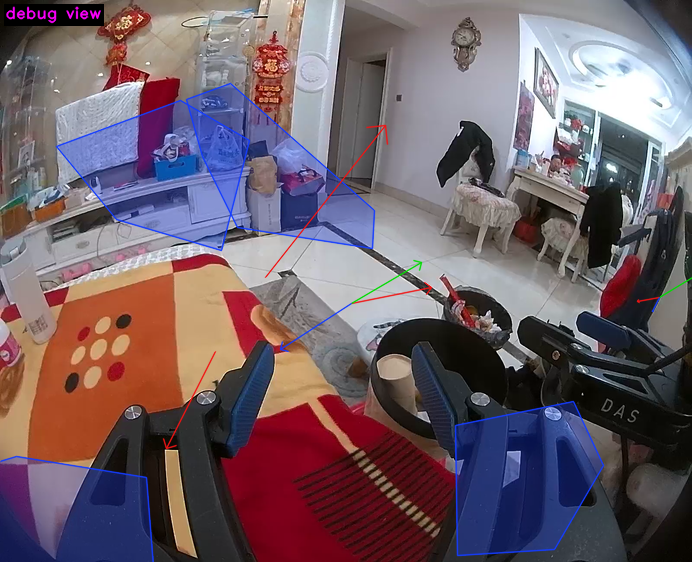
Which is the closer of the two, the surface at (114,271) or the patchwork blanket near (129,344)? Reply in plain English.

Comparing how far the surface at (114,271) and the patchwork blanket near (129,344) are from the camera, the nearer is the patchwork blanket near (129,344).

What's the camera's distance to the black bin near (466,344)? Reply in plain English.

In camera coordinates, the black bin near (466,344) has a depth of 0.40 metres.

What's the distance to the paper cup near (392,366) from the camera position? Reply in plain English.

The paper cup near (392,366) appears at a camera distance of 0.34 metres.

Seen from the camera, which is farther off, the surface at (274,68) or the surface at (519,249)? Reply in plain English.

Of the surface at (274,68) and the surface at (519,249), the one with the larger depth is the surface at (519,249).

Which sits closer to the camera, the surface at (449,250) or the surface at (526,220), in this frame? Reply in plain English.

Between the surface at (526,220) and the surface at (449,250), the nearer to the camera turns out to be the surface at (449,250).

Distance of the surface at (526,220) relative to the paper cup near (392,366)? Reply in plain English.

The vector from the paper cup near (392,366) to the surface at (526,220) has a length of 3.09 metres.

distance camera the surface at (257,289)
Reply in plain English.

Along the camera's viewing axis, the surface at (257,289) is 1.25 metres out.

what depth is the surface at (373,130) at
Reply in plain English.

The surface at (373,130) has a depth from the camera of 3.65 metres.

